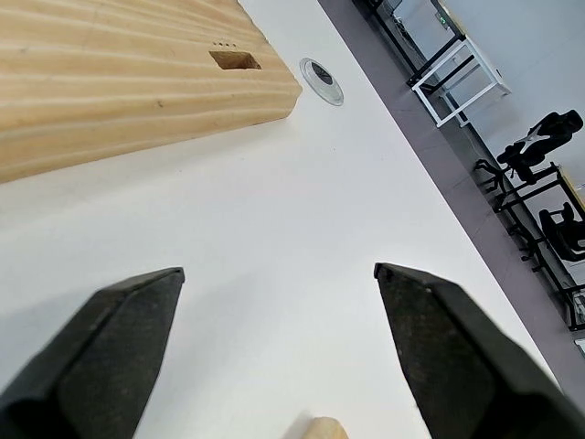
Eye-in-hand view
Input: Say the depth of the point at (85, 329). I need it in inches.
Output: 2.3
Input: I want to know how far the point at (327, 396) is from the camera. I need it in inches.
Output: 5.7
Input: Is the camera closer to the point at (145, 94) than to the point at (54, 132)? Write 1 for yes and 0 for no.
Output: 0
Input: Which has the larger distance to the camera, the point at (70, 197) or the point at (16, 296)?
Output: point at (70, 197)
